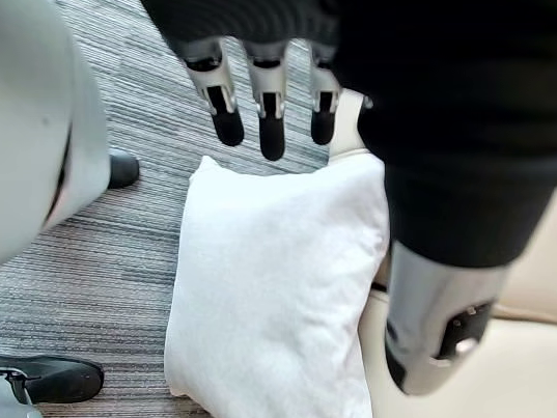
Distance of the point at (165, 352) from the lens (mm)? 504 millimetres
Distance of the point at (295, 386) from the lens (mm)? 304 millimetres
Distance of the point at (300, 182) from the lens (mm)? 358 millimetres
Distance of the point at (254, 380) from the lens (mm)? 336 millimetres
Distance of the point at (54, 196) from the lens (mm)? 229 millimetres
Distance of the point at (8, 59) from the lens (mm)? 149 millimetres
